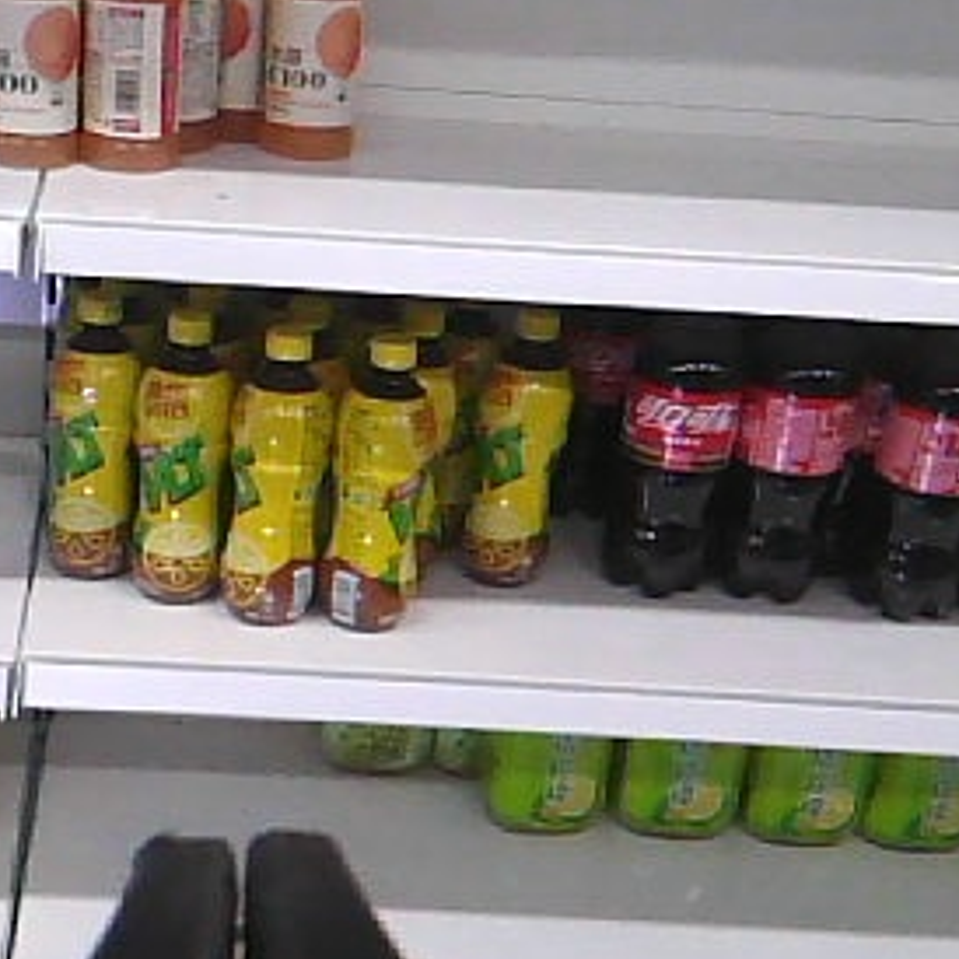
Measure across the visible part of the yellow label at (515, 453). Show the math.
True size ≈ 12.9 cm
Edges: (498, 542), (532, 373)
Size in pixels = √((532 - 498)² + (542 - 373)²) = 172 px
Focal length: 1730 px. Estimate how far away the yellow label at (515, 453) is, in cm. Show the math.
Depth = focal length × true size / size in pixels = 1730 × 12.9 / 172 = 129.8 cm
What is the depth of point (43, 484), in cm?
138.7
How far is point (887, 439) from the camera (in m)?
1.23
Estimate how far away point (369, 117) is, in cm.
131.0
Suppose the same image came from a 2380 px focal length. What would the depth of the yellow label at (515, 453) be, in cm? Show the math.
Depth = focal length × true size / size in pixels = 2380 × 12.9 / 172 = 178.5 cm
